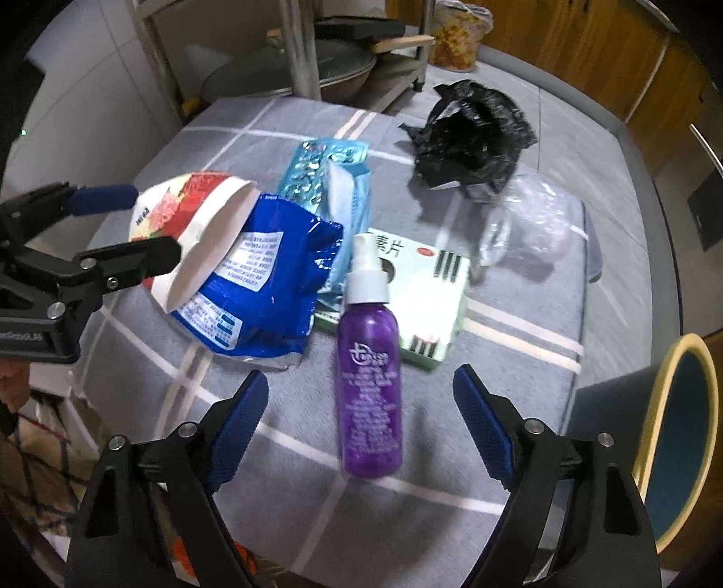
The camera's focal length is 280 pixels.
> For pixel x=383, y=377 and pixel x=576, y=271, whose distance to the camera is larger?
pixel x=576, y=271
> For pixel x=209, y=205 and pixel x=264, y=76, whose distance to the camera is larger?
pixel x=264, y=76
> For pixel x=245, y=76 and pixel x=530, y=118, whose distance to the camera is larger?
pixel x=530, y=118
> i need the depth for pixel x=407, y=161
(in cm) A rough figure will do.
23 centimeters
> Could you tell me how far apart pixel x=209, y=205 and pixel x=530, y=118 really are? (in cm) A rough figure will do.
100 centimeters
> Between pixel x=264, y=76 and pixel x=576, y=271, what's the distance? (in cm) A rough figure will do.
50 centimeters
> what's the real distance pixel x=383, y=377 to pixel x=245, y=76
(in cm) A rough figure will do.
52 centimeters
